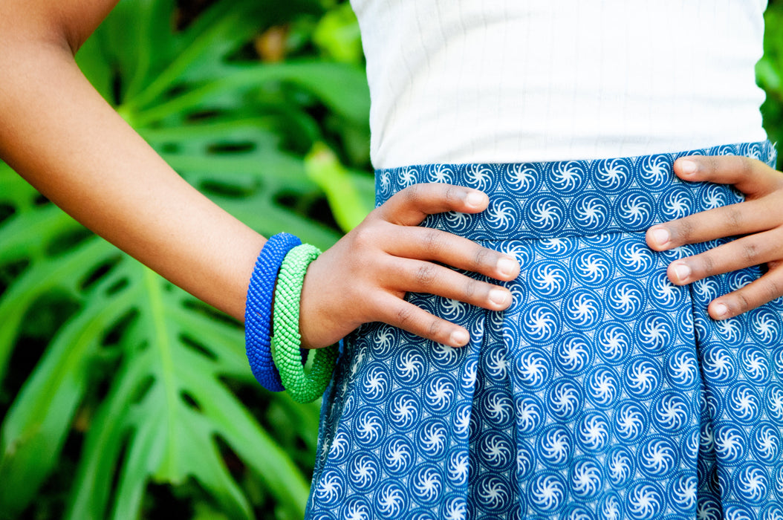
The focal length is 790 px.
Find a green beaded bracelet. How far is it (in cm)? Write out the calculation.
Position in the image: (290, 331)
Opposite edges: (289, 251), (304, 402)
Size in the image = sqrt((304 - 289)^2 + (402 - 251)^2) = 152 px
True size: about 8.6 cm
Depth = focal length * true size / size in the image = 790 * 8.6 / 152 = 44.7 cm
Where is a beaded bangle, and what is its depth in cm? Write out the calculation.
Position in the image: (264, 309)
Opposite edges: (261, 385), (273, 235)
Size in the image = sqrt((273 - 261)^2 + (385 - 235)^2) = 150 px
True size: about 8.5 cm
Depth = focal length * true size / size in the image = 790 * 8.5 / 150 = 44.8 cm
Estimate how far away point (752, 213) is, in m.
0.425
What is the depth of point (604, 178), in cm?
40.7
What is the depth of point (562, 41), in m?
0.408
